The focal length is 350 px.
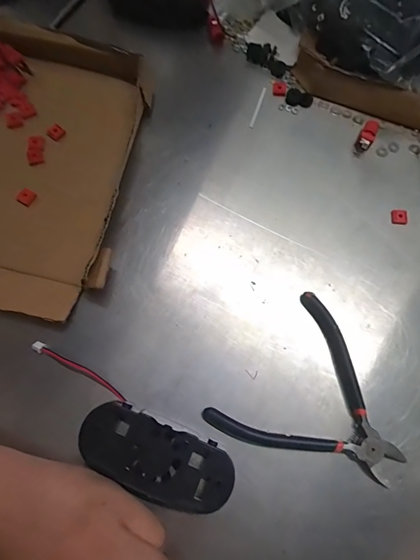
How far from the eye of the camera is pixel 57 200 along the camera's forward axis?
433mm

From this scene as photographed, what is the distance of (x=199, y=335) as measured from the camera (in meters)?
0.292

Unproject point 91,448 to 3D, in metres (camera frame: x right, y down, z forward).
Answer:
(-0.085, 0.122, 0.253)

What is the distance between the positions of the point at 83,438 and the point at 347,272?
0.253 meters

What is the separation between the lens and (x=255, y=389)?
11.02 inches

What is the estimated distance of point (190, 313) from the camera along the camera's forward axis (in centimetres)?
29.5

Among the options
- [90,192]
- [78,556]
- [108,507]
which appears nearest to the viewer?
[78,556]

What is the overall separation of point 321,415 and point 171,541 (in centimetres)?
15.1

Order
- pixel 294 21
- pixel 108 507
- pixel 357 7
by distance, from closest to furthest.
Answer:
1. pixel 108 507
2. pixel 357 7
3. pixel 294 21

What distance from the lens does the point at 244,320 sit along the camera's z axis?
0.974ft

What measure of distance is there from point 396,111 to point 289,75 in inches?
4.55

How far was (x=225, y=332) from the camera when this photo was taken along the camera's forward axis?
0.961 ft

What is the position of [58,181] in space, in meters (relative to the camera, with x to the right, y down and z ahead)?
(-0.172, -0.111, 0.397)

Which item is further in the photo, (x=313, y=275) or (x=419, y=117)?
(x=419, y=117)

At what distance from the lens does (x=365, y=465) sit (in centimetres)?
26.2

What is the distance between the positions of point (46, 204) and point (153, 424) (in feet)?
0.967

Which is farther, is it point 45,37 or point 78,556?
point 45,37

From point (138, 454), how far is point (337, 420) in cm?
15.5

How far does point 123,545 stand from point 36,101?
0.370m

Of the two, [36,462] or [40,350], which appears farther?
[40,350]

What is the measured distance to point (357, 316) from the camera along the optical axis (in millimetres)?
302

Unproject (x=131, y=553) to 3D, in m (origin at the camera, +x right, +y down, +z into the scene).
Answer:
(-0.045, 0.156, 0.201)

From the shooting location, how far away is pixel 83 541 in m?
0.193
